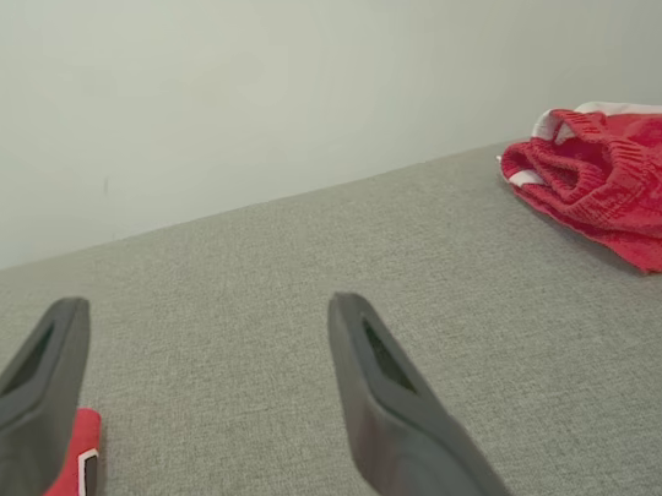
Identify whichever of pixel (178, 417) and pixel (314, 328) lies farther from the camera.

pixel (314, 328)

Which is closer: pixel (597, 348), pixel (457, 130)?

pixel (597, 348)

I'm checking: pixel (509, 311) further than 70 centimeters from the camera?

no

